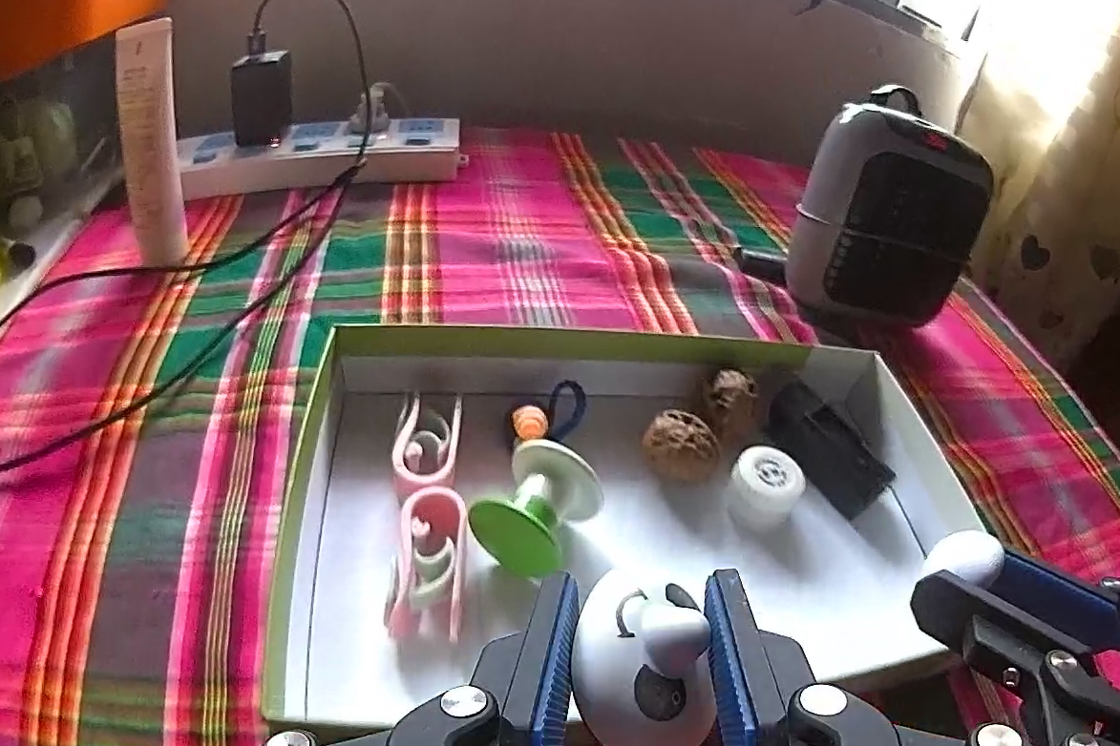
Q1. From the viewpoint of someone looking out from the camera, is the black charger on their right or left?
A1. right

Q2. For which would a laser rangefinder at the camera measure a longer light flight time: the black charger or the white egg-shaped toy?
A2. the black charger

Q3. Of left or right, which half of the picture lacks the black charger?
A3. left

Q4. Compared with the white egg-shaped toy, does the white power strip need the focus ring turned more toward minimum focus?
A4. no

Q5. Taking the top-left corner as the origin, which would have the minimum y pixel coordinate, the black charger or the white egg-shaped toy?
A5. the black charger

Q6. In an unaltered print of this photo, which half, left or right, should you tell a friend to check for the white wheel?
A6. right

